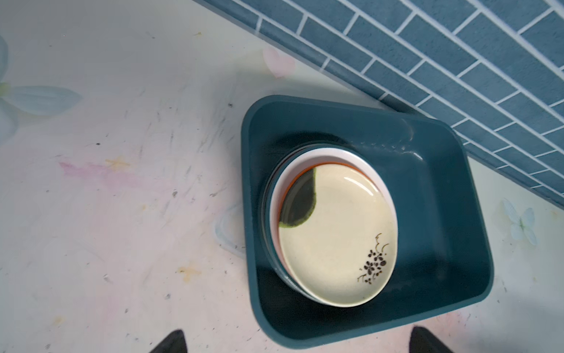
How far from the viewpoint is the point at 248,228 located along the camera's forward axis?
232mm

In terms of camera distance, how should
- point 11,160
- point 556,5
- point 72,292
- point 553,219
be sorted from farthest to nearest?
point 553,219
point 556,5
point 11,160
point 72,292

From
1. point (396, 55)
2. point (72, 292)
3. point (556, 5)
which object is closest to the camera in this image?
point (72, 292)

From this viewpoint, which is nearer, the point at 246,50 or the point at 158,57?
the point at 158,57

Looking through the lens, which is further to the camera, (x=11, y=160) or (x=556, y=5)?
(x=556, y=5)

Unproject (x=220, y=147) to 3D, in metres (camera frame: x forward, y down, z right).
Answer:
(0.328, -0.033, -0.078)

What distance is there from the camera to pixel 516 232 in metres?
0.475

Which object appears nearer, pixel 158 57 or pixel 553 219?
pixel 158 57

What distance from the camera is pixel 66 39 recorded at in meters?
0.312

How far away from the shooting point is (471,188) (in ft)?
1.164

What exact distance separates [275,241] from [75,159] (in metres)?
0.226

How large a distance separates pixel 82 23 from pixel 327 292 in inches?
16.11

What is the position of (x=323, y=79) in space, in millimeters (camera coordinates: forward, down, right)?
(414, -147, 71)

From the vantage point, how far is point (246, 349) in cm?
26.5

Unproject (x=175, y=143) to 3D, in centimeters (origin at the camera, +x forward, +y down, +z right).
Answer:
(31.2, -3.6, -12.9)

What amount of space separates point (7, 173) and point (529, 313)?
0.801 metres

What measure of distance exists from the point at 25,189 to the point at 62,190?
2.8 centimetres

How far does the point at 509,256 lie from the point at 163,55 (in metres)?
0.681

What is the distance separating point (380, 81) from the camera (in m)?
0.439

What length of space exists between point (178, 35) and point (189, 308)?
325 millimetres

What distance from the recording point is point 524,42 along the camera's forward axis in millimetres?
320

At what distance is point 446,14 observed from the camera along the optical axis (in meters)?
0.323

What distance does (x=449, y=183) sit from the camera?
38.5 centimetres
